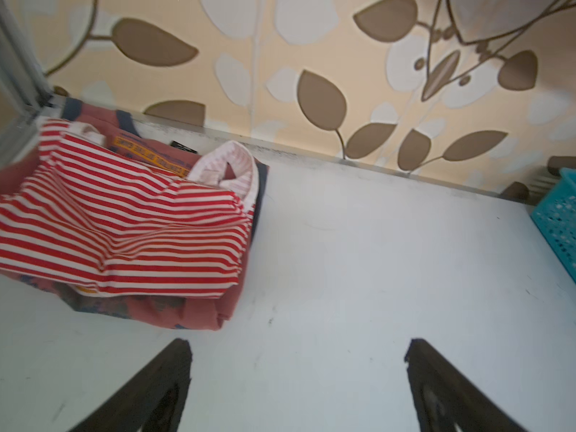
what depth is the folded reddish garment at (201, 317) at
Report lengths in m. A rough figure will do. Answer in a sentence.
The folded reddish garment at (201, 317) has a depth from the camera of 0.24 m.
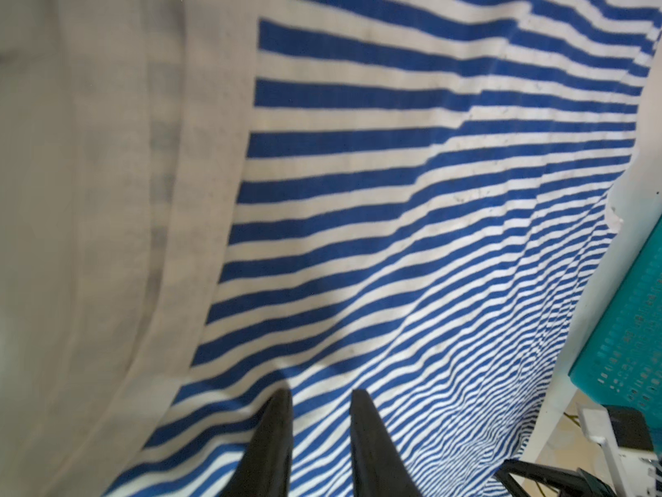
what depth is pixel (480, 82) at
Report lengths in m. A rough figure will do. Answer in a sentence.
Pixel (480, 82) has a depth from the camera of 0.09 m.
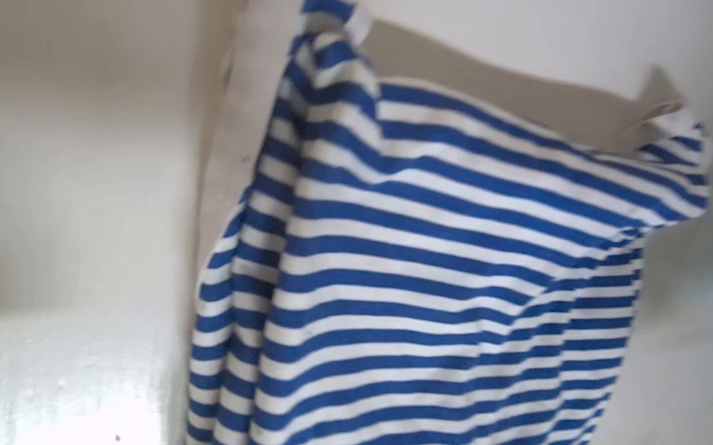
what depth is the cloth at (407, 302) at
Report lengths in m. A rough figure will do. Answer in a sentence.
The cloth at (407, 302) has a depth from the camera of 0.16 m.
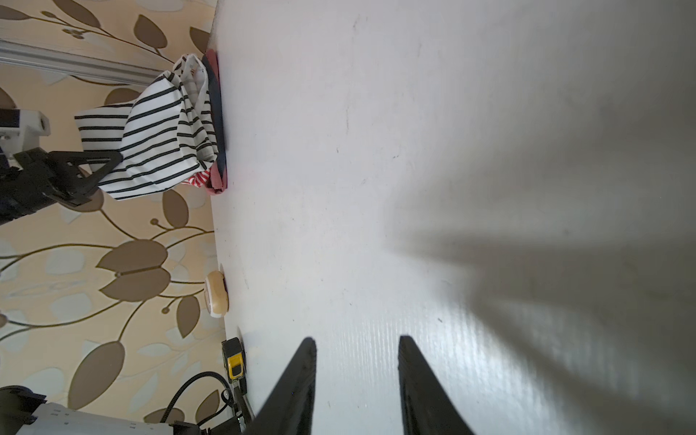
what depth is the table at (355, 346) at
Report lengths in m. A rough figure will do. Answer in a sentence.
The table at (355, 346) has a depth from the camera of 0.16 m.
